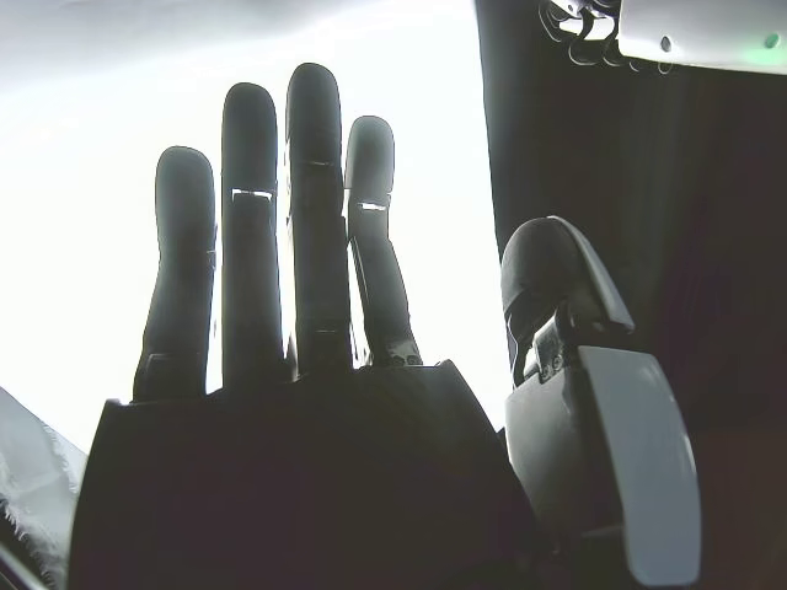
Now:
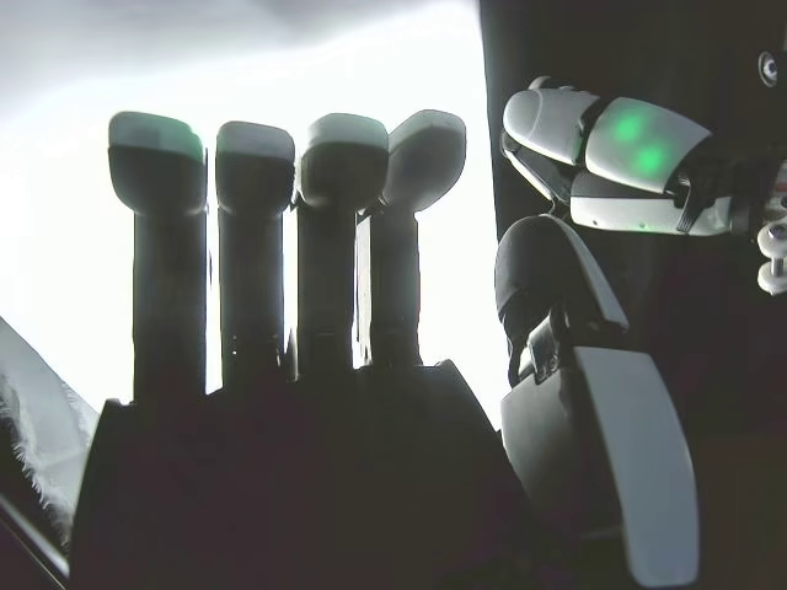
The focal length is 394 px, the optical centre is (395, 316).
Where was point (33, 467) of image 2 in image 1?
[6, 497]
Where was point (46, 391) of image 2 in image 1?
[16, 417]
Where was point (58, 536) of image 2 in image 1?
[38, 565]
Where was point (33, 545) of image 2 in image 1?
[11, 575]
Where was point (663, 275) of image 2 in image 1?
[671, 273]
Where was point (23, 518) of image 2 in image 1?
out of view
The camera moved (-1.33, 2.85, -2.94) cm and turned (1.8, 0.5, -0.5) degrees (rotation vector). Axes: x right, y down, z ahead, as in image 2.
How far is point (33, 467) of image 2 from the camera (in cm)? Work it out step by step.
Match in image 1: (6, 497)
Lens distortion: too large to triangulate
Depth ≈ 35.5 cm
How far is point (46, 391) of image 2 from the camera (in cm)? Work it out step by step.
Match in image 1: (16, 417)
Lens distortion: too large to triangulate
Depth ≈ 36.5 cm
